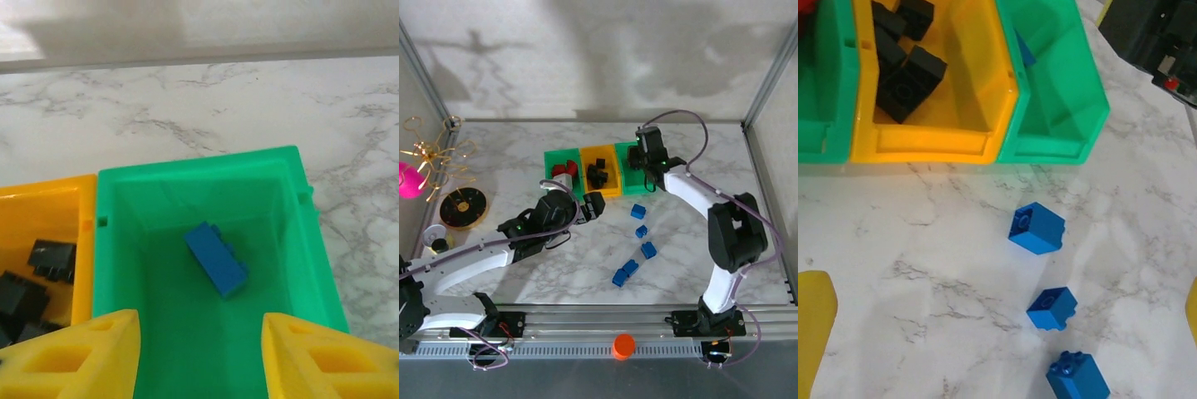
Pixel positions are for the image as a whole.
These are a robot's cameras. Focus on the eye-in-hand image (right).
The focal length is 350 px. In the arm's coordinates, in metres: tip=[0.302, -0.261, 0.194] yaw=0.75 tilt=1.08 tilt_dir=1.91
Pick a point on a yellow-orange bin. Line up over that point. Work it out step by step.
Yellow-orange bin: pixel (964, 49)
Spot straight below the gripper: (844, 318)
Error right in the picture ≈ 0.051 m
Error up in the picture ≈ 0.237 m
Picture right, in the arm's axes = (cos(yaw), sin(yaw)) = (cos(0.75), sin(0.75)) = (0.732, 0.682)
Picture up, in the arm's axes = (-sin(yaw), cos(yaw)) = (-0.682, 0.732)
Move = error right · picture right + error up · picture up = 0.051 · (0.732, 0.682) + 0.237 · (-0.682, 0.732) = (-0.124, 0.208) m
Target = tip + move = (0.302, -0.261) + (-0.124, 0.208) = (0.178, -0.053) m
Distance to move = √((-0.124)² + 0.208²) = 0.242 m
Lined up to begin with (within 0.02 m)? 0.242 ≥ 0.02, so no
